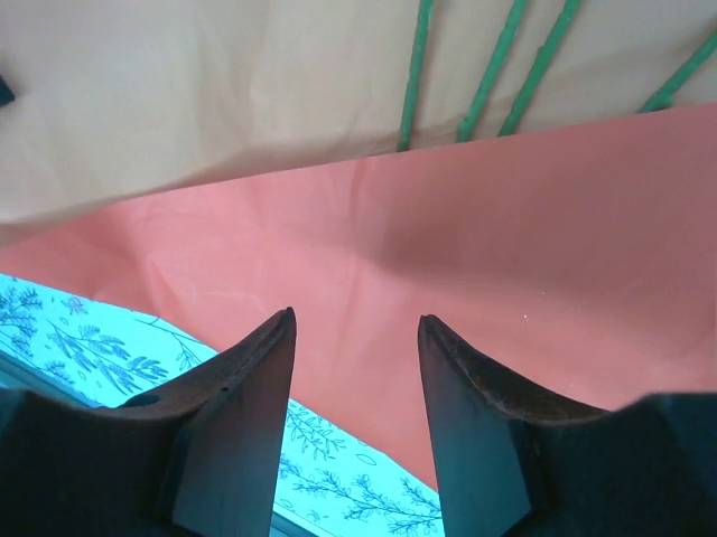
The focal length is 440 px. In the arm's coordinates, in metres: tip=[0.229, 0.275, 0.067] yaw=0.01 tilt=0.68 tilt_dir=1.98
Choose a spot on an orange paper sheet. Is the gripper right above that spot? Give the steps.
Orange paper sheet: at (561, 246)
Spot straight below the gripper: (394, 280)
Gap right in the image: about 0.068 m
Gap up in the image: about 0.019 m
Image right, in the arm's axes = (cos(yaw), sin(yaw)) = (cos(0.01), sin(0.01)) = (1.000, 0.010)
Image up, in the arm's axes = (-sin(yaw), cos(yaw)) = (-0.010, 1.000)
Move = gap right * image right + gap up * image up = 0.068 * (1.000, 0.010) + 0.019 * (-0.010, 1.000) = (0.068, 0.020) m
New position = tip + move = (0.229, 0.275) + (0.068, 0.020) = (0.297, 0.295) m
Length of the move = sqrt(0.068^2 + 0.020^2) = 0.071 m
Lined up (within 0.02 m)? 0.071 >= 0.02, so no
